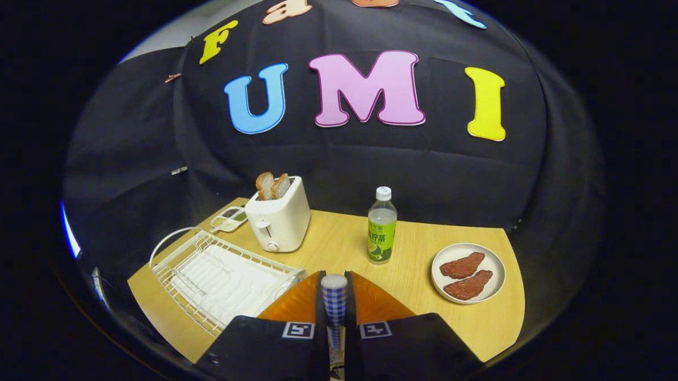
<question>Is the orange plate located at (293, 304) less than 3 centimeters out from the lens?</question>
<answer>no</answer>
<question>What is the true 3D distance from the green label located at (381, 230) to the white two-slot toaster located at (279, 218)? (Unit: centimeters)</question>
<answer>about 22.7 centimeters</answer>
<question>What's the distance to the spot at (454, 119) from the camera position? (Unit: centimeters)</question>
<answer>about 44.7 centimeters</answer>
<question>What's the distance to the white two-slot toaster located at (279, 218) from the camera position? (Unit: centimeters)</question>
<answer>about 40.5 centimeters</answer>
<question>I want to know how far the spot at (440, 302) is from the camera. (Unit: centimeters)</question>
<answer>about 26.7 centimeters</answer>
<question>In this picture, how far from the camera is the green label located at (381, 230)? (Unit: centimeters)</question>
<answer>about 34.5 centimeters</answer>
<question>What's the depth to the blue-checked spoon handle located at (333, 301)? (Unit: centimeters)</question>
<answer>about 8.4 centimeters</answer>
